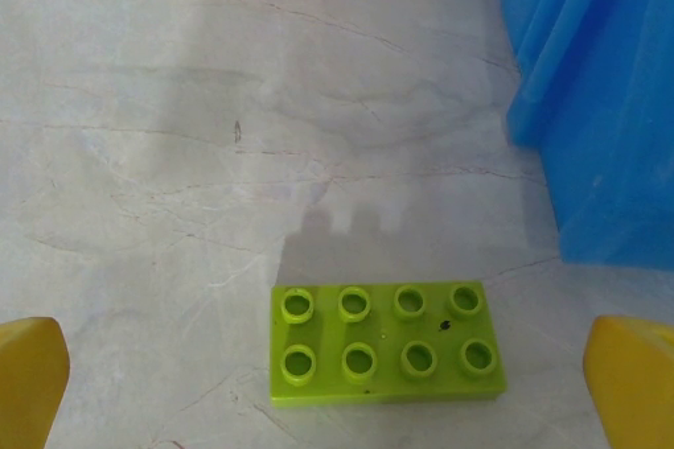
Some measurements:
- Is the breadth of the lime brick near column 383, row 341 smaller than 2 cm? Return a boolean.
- false
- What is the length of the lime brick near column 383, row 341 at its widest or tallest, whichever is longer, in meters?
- 0.063 m
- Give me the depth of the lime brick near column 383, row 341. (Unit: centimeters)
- 14.2 cm
